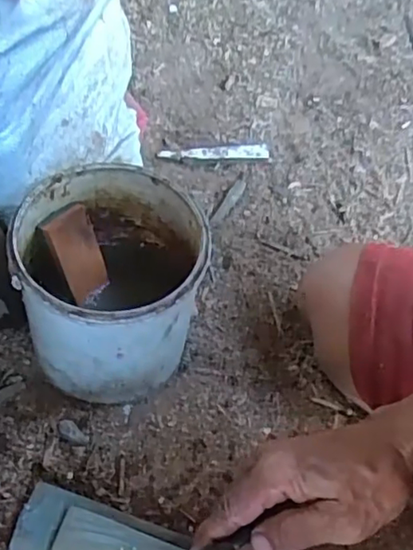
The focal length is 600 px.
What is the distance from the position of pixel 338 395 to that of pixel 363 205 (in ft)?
0.960

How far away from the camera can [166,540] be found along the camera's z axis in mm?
530

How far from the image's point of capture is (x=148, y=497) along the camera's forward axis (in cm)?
58.6

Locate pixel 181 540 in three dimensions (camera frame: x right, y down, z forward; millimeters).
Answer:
(-22, 247, 534)

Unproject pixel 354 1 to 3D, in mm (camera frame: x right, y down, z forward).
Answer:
(237, -447, 1152)

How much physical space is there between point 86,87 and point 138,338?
1.010 ft

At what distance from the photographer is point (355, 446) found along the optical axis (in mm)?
389

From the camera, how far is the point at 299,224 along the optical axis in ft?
2.719

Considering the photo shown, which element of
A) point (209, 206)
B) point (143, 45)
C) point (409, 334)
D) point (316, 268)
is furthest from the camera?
point (143, 45)

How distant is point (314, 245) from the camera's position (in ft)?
2.664

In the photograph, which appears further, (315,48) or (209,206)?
(315,48)

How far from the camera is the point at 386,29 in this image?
1.119m

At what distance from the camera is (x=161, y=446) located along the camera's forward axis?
24.37 inches

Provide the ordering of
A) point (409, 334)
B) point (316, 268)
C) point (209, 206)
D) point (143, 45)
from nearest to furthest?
point (409, 334)
point (316, 268)
point (209, 206)
point (143, 45)

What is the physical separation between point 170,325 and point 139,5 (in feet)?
2.235

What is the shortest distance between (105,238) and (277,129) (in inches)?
14.58

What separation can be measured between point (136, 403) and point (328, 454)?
0.302 meters

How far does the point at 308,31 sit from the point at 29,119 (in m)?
0.635

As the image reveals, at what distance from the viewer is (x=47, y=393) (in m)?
0.634

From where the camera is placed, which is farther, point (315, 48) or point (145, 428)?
point (315, 48)

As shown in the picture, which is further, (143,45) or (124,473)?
(143,45)

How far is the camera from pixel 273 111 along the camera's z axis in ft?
3.156

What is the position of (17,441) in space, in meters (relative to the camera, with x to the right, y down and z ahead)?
(-0.198, 0.174, 0.596)
